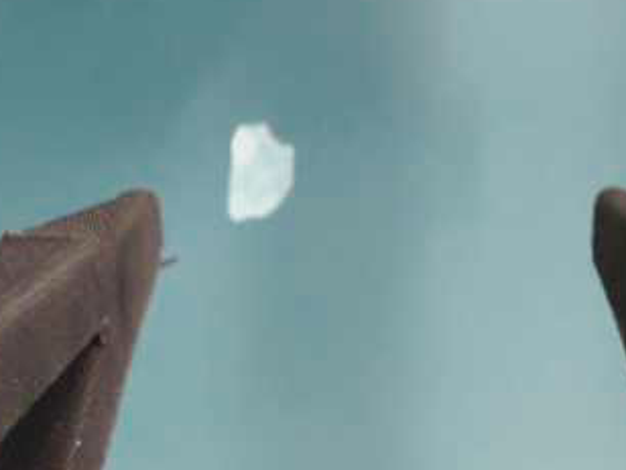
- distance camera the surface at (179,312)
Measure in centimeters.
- 25.1 centimeters
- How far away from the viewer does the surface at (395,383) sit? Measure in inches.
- 9.8 inches
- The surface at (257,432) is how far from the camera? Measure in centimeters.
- 25.0 centimeters
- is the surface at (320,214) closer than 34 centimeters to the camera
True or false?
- True
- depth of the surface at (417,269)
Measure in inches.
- 9.9 inches
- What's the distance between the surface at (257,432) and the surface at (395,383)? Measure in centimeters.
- 2.8 centimeters
